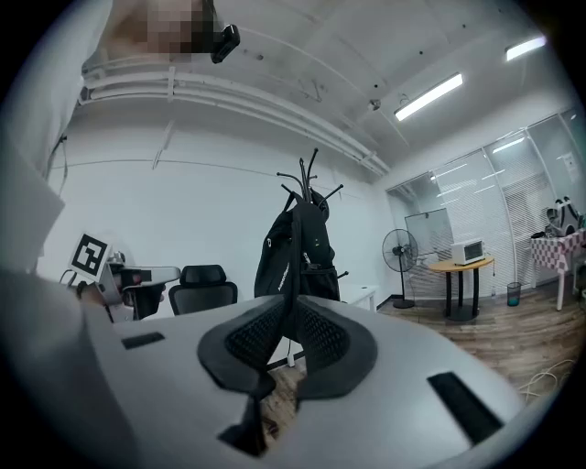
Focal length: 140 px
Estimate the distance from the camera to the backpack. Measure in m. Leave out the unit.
0.46
